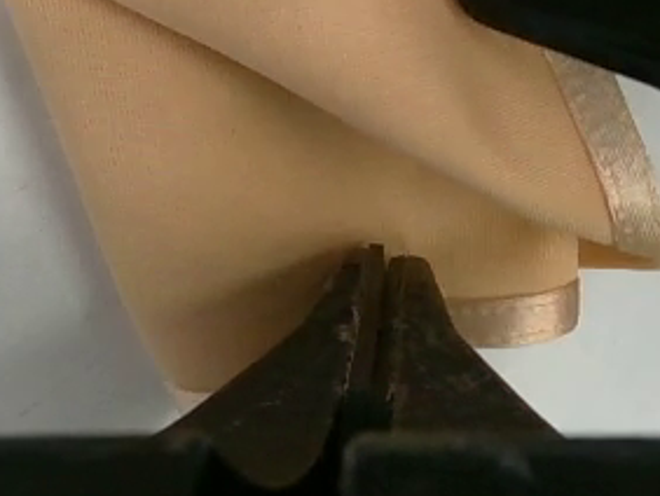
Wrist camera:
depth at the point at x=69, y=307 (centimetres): 14.4
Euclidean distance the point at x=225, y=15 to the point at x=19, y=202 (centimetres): 4.3
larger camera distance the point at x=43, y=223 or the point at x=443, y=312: point at x=43, y=223
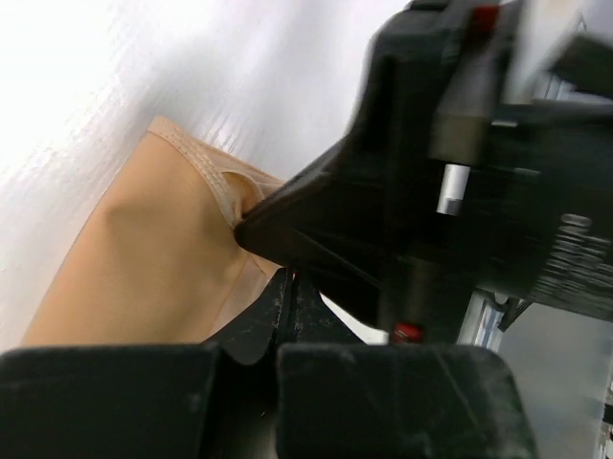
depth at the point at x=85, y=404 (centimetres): 3.1
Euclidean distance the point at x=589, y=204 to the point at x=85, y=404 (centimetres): 9.5
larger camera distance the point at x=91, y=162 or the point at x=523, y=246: point at x=91, y=162
